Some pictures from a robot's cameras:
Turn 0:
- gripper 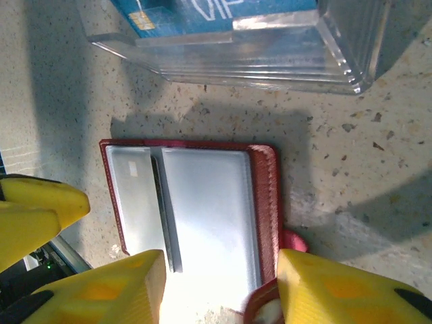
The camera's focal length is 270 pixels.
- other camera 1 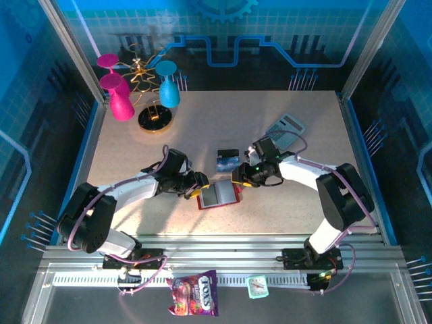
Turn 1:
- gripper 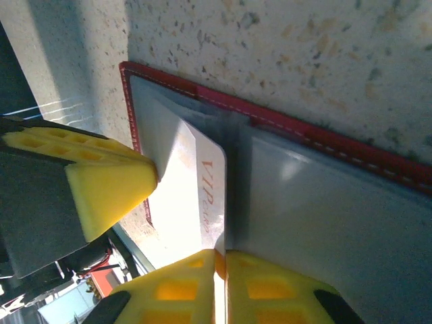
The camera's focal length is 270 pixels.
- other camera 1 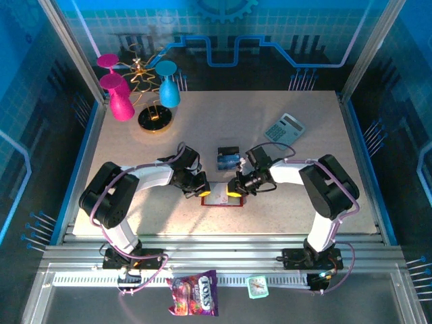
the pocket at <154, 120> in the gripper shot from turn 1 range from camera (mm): 113
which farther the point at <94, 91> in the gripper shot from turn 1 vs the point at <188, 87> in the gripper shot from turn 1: point at <94, 91> in the gripper shot from turn 1
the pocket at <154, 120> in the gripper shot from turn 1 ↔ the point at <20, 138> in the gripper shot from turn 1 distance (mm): 58
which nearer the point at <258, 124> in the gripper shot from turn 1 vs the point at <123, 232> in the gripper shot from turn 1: point at <258, 124> in the gripper shot from turn 1
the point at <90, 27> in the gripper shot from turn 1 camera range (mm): 144
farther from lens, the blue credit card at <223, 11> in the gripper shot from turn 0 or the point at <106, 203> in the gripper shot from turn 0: point at <106, 203> in the gripper shot from turn 0
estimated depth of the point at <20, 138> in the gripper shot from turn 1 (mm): 112
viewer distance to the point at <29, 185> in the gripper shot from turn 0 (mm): 189
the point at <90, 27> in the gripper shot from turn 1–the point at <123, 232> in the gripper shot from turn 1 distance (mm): 253
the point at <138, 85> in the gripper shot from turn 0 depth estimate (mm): 172
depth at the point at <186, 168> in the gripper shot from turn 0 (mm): 148
